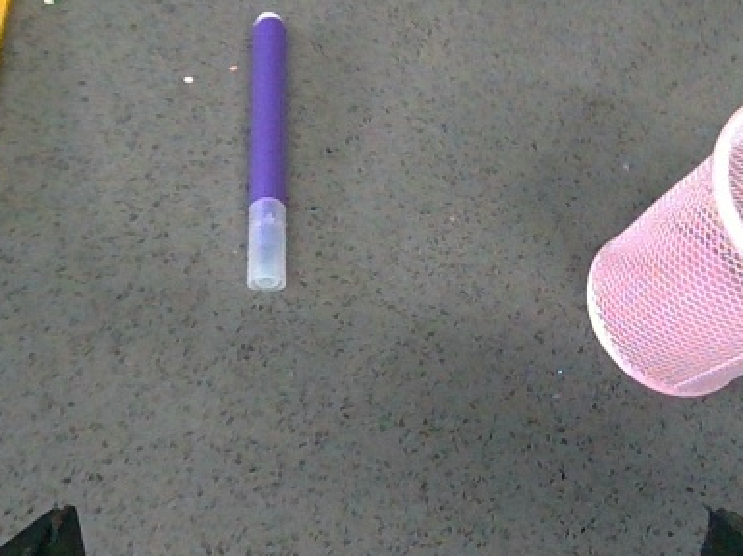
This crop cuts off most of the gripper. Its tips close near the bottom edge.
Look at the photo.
gripper has to go right for the purple pen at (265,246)?

no

I want to know how far the purple pen is from the camera. Measure in cm. Tell me briefly.

The purple pen sits about 30.2 centimetres away.

